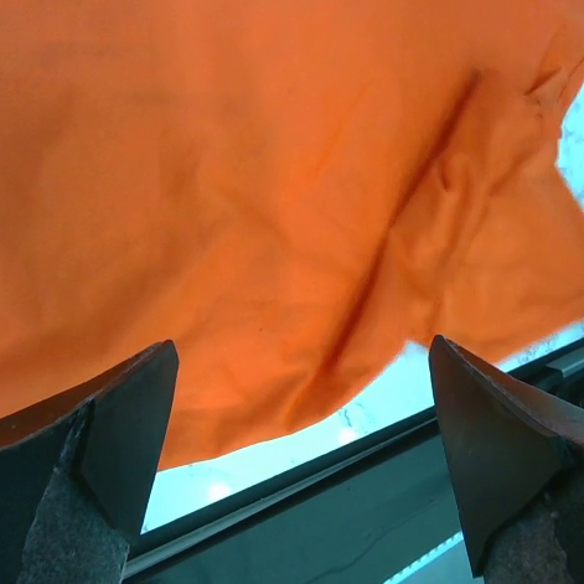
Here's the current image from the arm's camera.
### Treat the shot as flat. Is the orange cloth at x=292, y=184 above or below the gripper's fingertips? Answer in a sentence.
The orange cloth at x=292, y=184 appears above the gripper's fingertips in the shot.

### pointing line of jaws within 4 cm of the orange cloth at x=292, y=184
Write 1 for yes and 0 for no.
0

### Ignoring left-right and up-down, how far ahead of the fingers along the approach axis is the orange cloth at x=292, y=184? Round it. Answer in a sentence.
Moving straight along its axis, the tool tip reaches the level of the orange cloth at x=292, y=184 after 16 cm.

